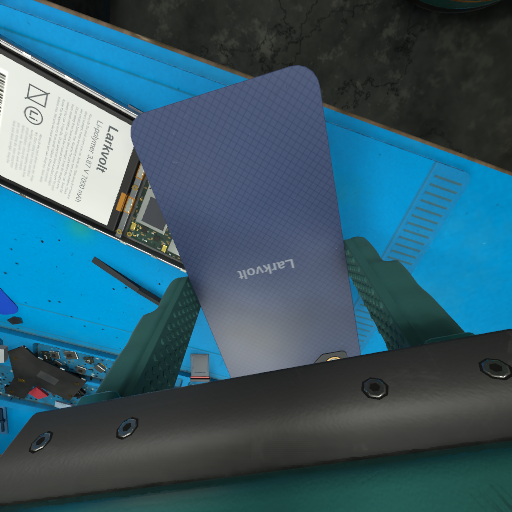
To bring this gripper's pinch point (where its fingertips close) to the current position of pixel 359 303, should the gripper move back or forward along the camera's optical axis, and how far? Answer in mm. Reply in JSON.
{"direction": "forward", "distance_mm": 57}

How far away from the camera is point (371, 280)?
10.7cm

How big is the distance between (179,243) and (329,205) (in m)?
0.074

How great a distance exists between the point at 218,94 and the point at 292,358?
0.142 metres

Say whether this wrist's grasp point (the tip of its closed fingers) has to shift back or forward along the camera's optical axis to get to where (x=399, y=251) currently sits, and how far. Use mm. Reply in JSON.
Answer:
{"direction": "forward", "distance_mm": 39}

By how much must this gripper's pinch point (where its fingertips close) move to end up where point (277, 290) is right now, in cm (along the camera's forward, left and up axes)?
(0.1, -0.5, -0.8)

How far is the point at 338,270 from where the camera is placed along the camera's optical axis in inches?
5.80

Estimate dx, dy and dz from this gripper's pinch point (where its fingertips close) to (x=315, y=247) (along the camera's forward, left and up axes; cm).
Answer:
(-1.0, -2.3, 1.4)

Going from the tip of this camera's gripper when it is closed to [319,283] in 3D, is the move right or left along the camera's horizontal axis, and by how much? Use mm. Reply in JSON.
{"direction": "right", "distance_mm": 27}

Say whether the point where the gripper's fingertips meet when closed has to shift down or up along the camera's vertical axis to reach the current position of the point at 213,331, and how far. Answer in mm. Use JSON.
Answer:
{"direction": "down", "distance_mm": 33}

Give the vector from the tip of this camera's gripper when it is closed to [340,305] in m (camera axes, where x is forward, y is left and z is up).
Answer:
(0.004, -0.039, -0.017)

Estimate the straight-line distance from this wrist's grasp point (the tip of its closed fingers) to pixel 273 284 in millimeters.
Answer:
6

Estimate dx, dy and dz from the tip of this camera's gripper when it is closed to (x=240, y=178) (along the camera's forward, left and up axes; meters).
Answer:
(-0.023, 0.013, 0.044)

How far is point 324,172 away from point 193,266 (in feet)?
0.253

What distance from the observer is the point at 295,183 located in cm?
12.9

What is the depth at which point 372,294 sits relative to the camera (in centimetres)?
10.5

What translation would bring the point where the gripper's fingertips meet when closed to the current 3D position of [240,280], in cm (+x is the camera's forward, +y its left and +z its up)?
(-0.1, 1.4, -0.3)

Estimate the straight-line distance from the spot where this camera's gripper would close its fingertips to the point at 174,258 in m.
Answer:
0.074

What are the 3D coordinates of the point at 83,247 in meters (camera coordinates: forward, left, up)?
(0.195, 0.115, 0.006)

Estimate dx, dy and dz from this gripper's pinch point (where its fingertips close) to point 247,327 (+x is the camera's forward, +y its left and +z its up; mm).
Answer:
(12, 11, -30)
